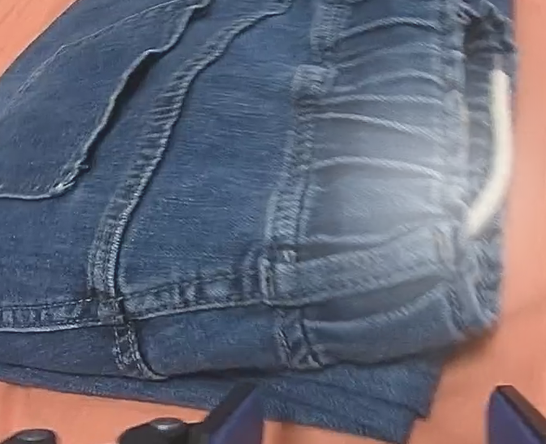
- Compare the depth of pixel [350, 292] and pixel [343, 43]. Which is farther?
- pixel [343, 43]
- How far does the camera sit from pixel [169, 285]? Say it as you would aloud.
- two hundred eight millimetres
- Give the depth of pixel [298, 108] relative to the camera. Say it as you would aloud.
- two hundred thirty-four millimetres
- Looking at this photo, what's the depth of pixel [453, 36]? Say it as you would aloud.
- two hundred twenty-six millimetres
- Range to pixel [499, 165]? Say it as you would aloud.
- one hundred ninety-seven millimetres
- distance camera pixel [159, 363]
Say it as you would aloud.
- two hundred eight millimetres
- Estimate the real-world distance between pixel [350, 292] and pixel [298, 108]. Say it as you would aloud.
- eighty-five millimetres
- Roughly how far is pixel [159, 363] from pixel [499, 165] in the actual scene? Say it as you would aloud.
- one hundred thirty-eight millimetres
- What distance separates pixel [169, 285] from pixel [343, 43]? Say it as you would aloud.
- one hundred twenty-four millimetres
